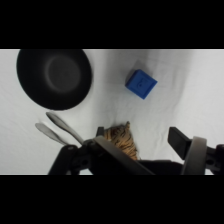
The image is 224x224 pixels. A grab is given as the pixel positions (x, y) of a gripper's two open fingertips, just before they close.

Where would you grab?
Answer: [[127, 75], [150, 92]]

